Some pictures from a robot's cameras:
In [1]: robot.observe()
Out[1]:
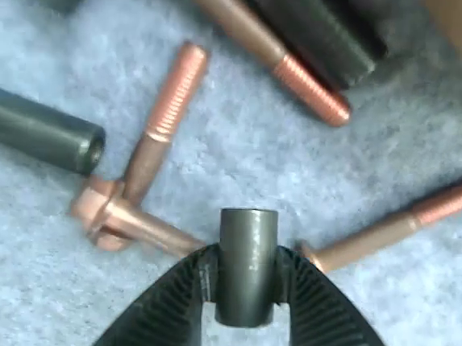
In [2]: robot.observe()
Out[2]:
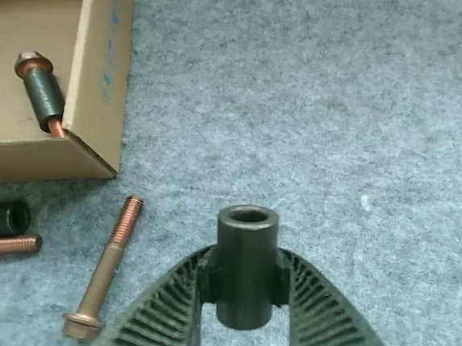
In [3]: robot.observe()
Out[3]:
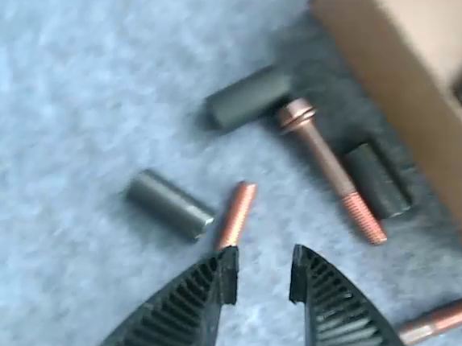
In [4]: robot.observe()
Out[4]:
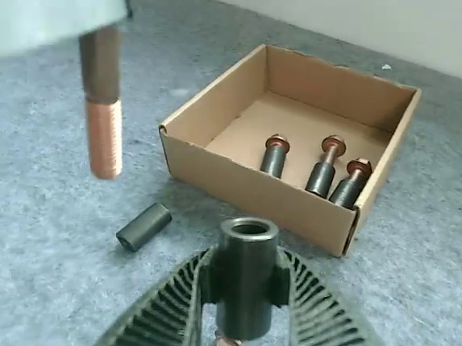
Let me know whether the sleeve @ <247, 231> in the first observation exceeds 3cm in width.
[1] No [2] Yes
[1] No

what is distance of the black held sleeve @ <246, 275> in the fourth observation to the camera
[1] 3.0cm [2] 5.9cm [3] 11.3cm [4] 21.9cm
[3] 11.3cm

